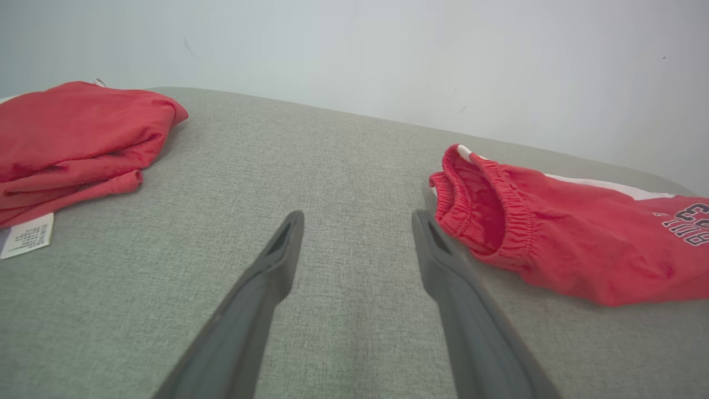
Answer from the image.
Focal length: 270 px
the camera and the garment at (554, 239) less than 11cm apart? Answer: No
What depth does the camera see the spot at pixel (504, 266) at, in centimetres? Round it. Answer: Maybe 20cm.
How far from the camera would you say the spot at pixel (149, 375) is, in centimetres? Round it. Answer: Depth: 13cm.
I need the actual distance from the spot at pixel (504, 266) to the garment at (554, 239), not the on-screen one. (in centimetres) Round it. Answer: About 4cm apart.
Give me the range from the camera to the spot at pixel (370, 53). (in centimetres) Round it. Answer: It's 54cm away.
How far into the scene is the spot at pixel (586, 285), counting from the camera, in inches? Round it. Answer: The spot at pixel (586, 285) sits about 7in away.
